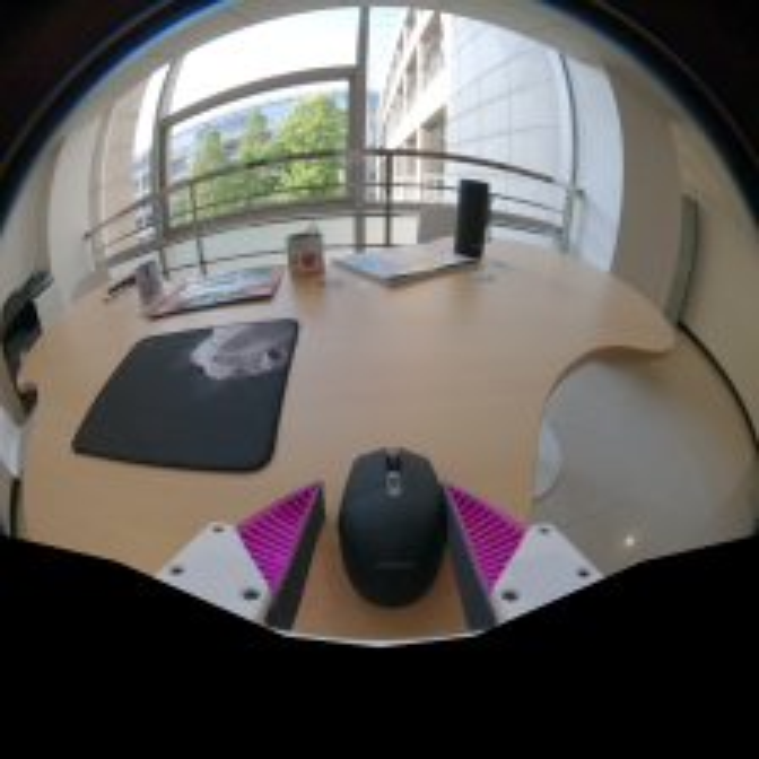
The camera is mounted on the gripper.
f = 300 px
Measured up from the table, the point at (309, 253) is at 5.4 centimeters.
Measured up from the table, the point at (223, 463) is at 0.0 centimeters.
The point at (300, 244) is 7.2 centimeters above the table.
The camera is 19.0 centimeters above the table.
